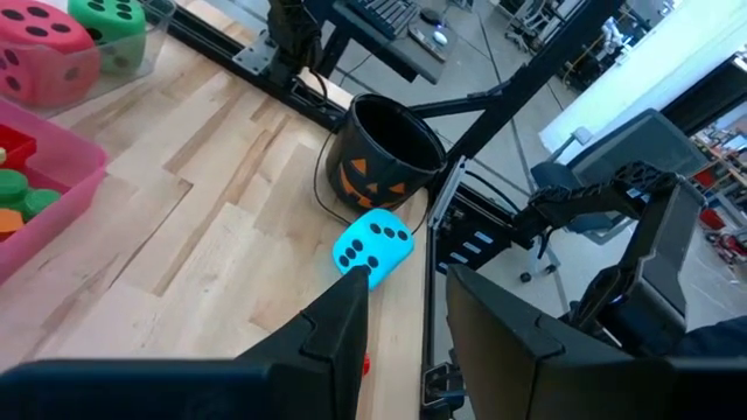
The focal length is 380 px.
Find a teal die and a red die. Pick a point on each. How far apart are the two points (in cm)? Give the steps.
Teal die: pixel (375, 245), depth ≈ 48.1 cm
Red die: pixel (50, 60), depth ≈ 38.8 cm
Gap in the image plane ≈ 39.1 cm
Depth gap = 48.1 − 38.8 = 9.3 cm
Straight-line distance = √(gap in the image plane² + depth gap²) = √(39.1² + 9.3²) = 40.2 cm
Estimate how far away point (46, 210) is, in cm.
31.3
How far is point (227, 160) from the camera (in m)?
0.537
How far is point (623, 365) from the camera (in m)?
0.041
